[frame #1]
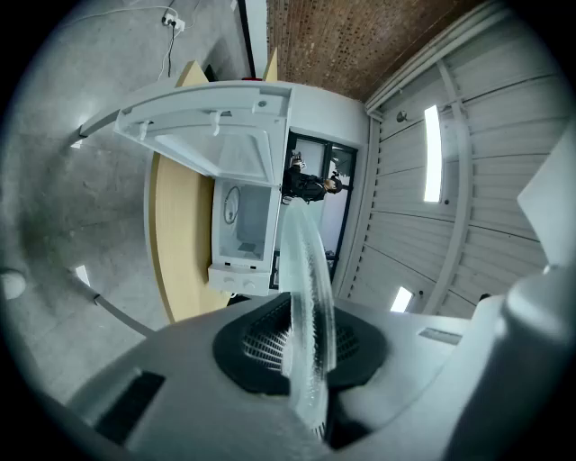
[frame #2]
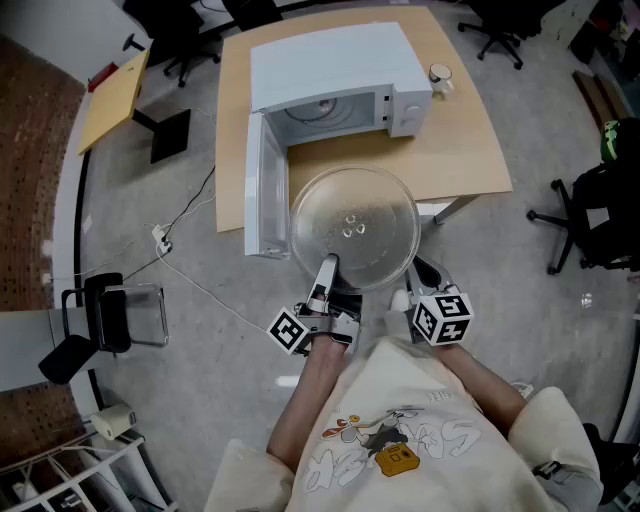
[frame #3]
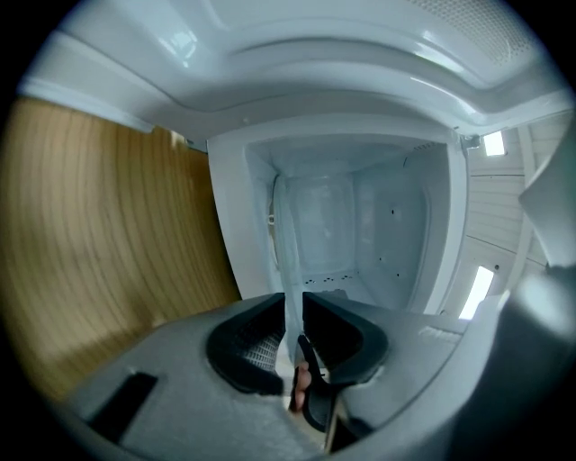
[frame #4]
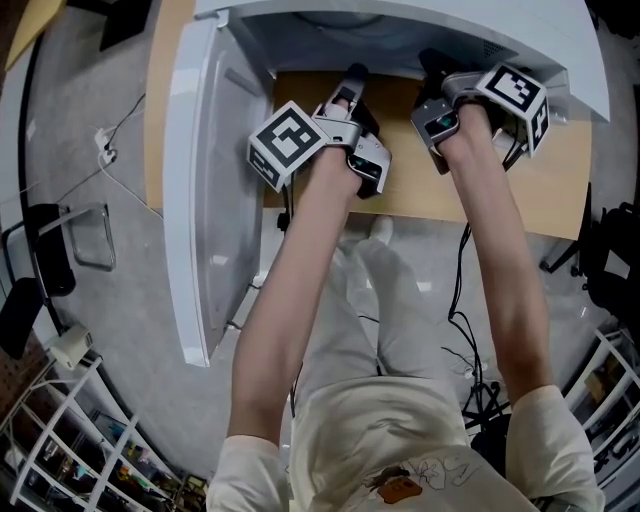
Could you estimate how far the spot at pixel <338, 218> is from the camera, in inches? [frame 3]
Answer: 13 inches.
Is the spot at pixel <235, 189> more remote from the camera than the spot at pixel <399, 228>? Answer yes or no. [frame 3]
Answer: No.
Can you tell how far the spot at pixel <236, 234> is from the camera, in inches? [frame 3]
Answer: 4 inches.
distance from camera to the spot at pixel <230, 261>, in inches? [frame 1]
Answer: 19 inches.
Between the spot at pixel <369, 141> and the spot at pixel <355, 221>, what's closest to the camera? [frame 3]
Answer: The spot at pixel <369, 141>.
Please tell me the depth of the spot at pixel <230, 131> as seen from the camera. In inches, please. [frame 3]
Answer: 3 inches.
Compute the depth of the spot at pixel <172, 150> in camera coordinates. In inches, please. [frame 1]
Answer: 7 inches.
